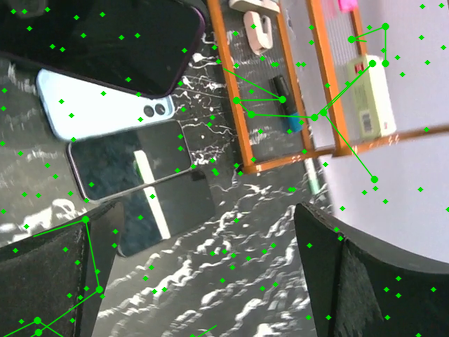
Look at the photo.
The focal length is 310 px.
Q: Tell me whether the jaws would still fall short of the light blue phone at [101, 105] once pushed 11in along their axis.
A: nope
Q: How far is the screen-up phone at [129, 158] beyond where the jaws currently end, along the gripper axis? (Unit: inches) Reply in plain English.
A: The gripper's remaining advance to be level with the screen-up phone at [129, 158] is 6.4in.
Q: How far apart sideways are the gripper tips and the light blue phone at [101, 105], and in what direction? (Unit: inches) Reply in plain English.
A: The left/right gap between the gripper fingers and the light blue phone at [101, 105] measures 5.1in to the left.
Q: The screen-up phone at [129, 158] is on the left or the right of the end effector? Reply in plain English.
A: With the gripper as reference, the screen-up phone at [129, 158] sits to the left.
